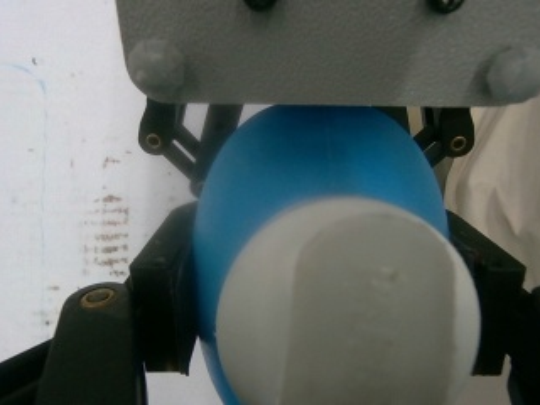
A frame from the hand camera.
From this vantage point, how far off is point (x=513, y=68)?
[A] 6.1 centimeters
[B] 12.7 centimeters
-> A
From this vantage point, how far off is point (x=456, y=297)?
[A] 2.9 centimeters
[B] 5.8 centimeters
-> B
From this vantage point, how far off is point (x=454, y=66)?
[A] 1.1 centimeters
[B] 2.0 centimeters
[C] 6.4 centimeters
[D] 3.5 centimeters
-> C
